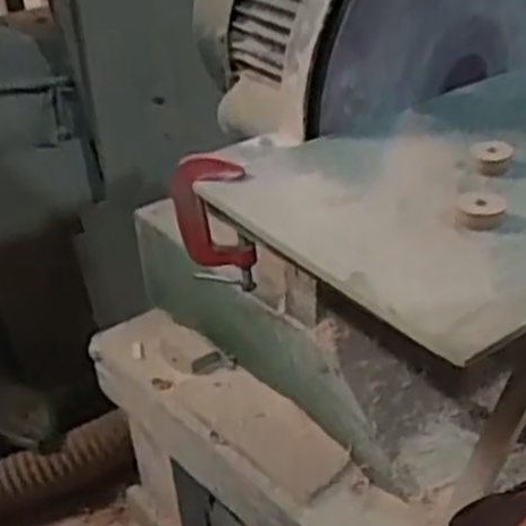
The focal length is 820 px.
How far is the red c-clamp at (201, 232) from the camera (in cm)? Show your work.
Edge pixels: (206, 153), (224, 284)
True span ≈ 8.9 cm
Apparent span = sqrt((224 - 206)^2 + (284 - 153)^2) = 132 px
Distance = focal length * true span / apparent span = 820 * 8.9 / 132 = 55.3 cm
